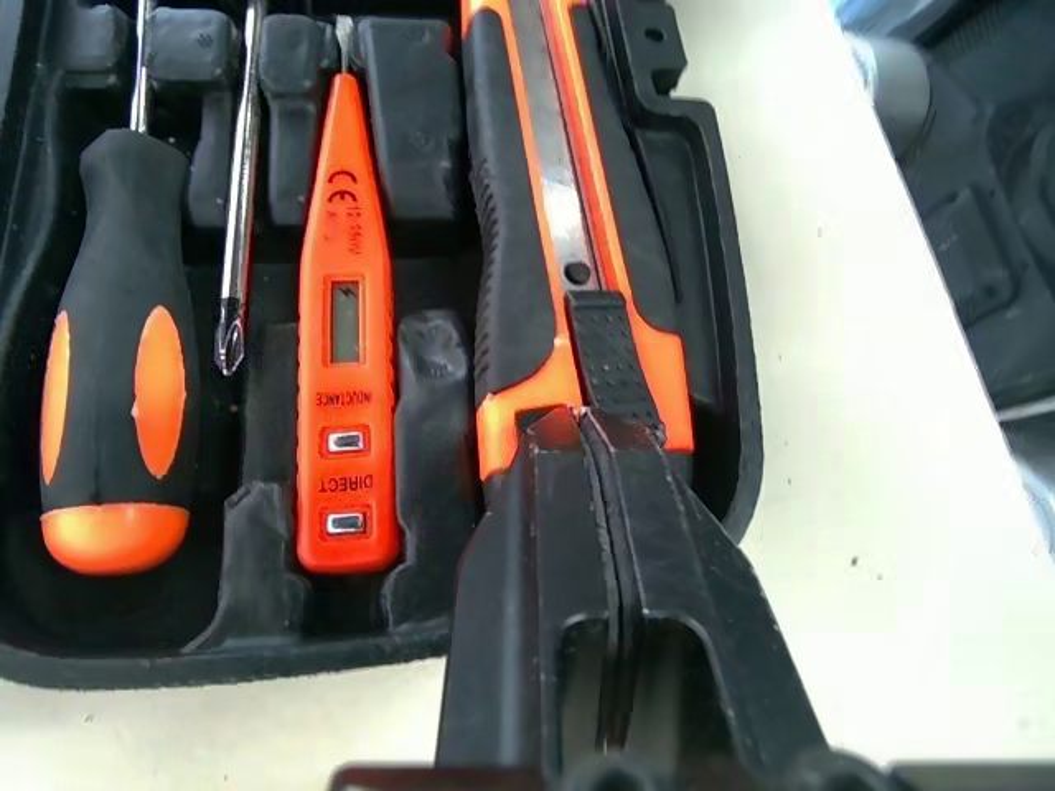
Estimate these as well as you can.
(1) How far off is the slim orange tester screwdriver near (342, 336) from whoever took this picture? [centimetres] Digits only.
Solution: 12.0
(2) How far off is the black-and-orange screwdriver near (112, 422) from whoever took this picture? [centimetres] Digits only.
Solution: 10.7
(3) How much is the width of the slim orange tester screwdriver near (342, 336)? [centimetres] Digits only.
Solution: 1.6
